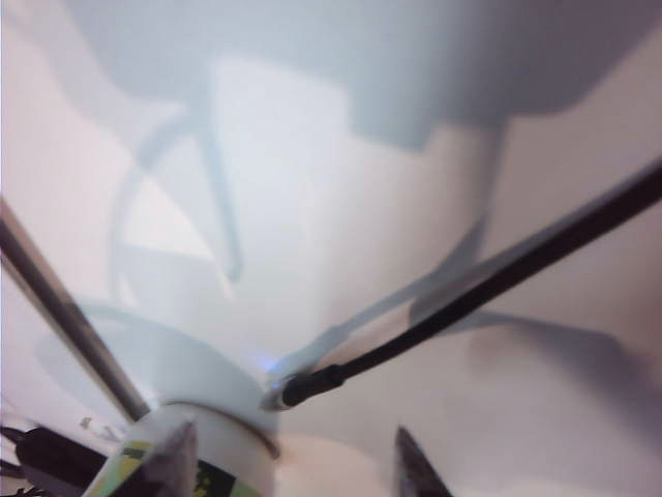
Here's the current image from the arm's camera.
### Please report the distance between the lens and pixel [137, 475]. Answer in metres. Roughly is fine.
0.08 metres

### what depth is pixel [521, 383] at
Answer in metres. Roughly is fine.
0.11 metres

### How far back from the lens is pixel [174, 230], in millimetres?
111 millimetres

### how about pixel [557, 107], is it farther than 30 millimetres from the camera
yes

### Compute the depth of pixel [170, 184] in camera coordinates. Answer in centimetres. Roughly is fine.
10 centimetres

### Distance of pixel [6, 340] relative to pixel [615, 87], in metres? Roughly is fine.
0.22 metres

